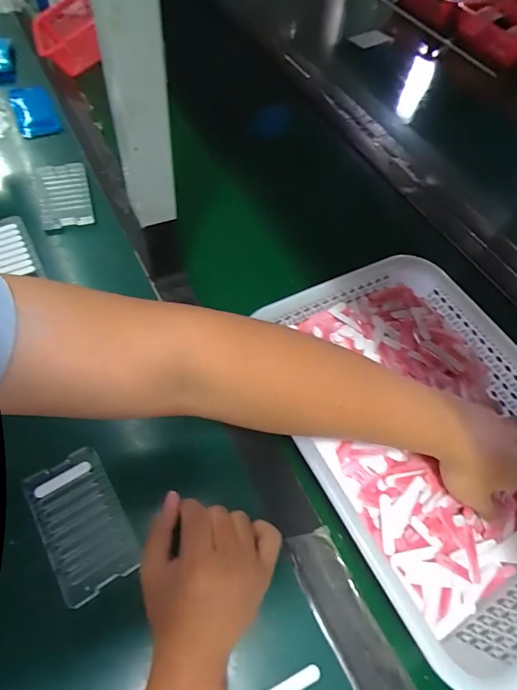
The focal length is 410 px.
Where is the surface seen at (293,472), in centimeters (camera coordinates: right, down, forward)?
(3.7, 13.6, 43.8)

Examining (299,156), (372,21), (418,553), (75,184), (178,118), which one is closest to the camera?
(418,553)

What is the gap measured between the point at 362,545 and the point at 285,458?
12.6 cm

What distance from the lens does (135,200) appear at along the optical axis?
1.404 feet

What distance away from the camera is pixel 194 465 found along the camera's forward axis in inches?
18.14

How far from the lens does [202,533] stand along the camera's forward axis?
0.314m

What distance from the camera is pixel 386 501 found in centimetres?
38.2

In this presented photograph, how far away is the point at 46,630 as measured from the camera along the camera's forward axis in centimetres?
33.8

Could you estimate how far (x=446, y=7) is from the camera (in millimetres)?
1092

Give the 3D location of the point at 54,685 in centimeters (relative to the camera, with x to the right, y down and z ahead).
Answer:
(-16.1, 27.0, 32.4)

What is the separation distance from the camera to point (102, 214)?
57.9 cm

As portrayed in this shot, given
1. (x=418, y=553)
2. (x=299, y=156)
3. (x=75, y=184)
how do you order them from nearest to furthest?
(x=418, y=553) → (x=75, y=184) → (x=299, y=156)

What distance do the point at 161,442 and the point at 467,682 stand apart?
1.081 feet

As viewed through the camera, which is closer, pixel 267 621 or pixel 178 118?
pixel 267 621

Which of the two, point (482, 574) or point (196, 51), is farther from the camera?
point (196, 51)

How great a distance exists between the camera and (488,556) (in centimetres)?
39.0

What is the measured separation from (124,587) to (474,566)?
12.71 inches

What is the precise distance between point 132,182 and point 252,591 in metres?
0.382

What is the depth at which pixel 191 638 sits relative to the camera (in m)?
0.289

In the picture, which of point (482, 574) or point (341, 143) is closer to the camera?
point (482, 574)

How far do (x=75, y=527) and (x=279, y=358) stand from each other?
0.835 ft

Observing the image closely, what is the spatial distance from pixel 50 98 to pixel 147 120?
0.493 m

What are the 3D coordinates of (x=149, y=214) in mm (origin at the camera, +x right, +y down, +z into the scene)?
(-117, -141, 442)
